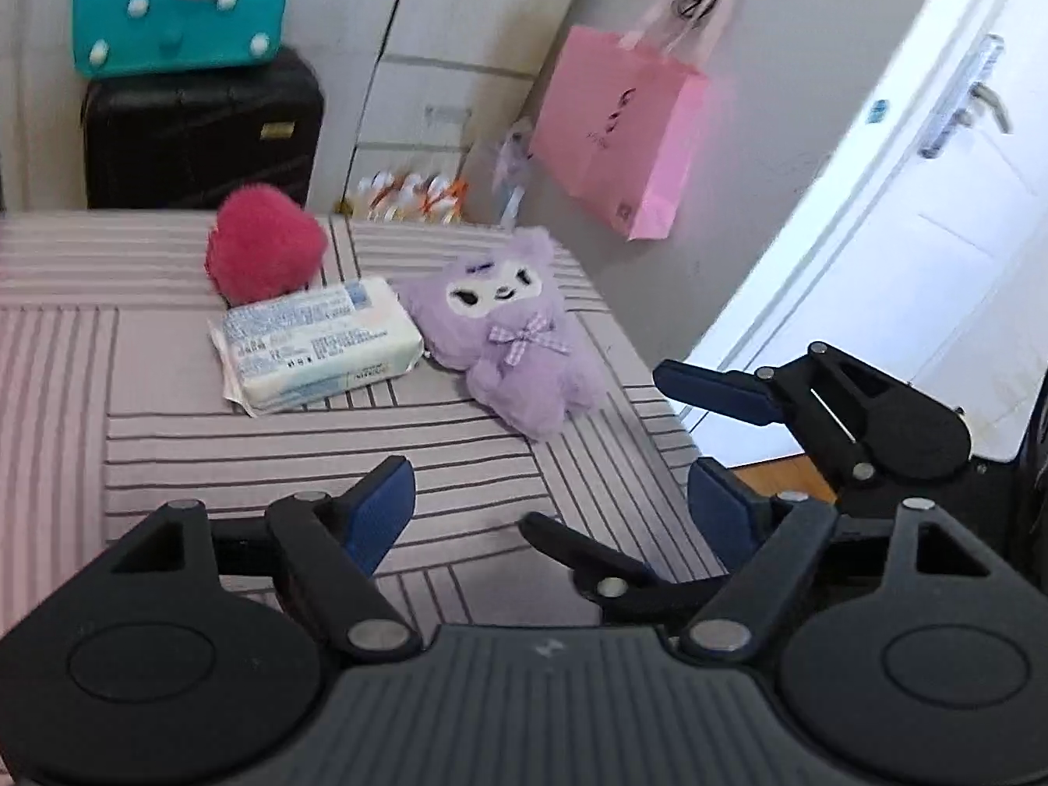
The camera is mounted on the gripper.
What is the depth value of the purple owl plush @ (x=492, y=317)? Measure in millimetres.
261 millimetres.

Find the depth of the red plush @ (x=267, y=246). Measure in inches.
9.5 inches.

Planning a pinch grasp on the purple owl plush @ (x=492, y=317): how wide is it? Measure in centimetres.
6.3 centimetres.

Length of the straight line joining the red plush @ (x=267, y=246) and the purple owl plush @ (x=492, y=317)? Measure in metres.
0.109 metres.

